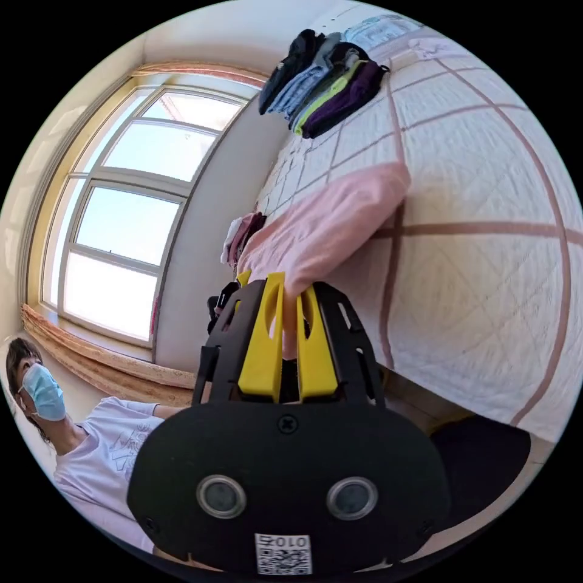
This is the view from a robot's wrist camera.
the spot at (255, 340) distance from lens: 7.6 centimetres
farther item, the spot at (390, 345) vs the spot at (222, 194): The spot at (222, 194)
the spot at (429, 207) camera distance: 12.0 centimetres
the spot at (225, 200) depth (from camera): 106.9 centimetres
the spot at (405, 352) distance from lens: 14.8 centimetres
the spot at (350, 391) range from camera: 5.8 centimetres
